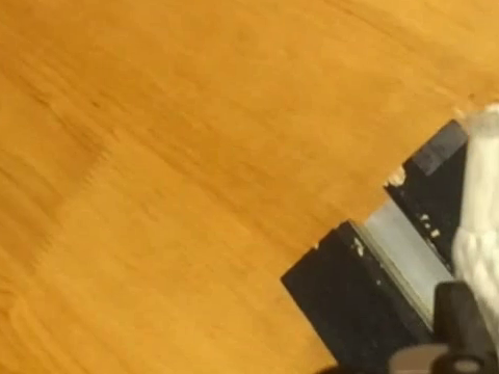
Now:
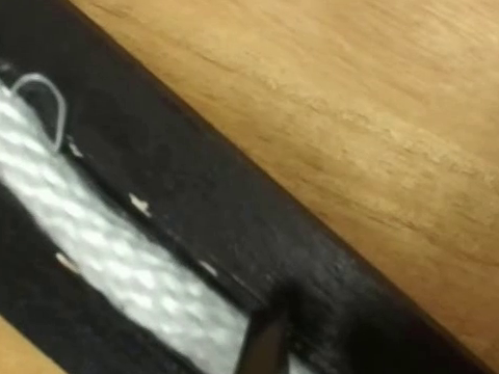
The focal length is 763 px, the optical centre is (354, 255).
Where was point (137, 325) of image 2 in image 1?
out of view
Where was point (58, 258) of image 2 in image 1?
out of view
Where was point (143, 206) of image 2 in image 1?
out of view
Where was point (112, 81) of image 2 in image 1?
out of view
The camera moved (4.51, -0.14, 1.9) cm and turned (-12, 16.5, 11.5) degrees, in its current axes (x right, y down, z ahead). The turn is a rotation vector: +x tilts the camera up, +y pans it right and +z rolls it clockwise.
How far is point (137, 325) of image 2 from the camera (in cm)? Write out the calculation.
Same point in image 1: out of view, so can't triangulate
Estimated depth ≈ 17.7 cm
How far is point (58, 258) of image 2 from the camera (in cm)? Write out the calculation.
Same point in image 1: out of view, so can't triangulate
Estimated depth ≈ 17.8 cm
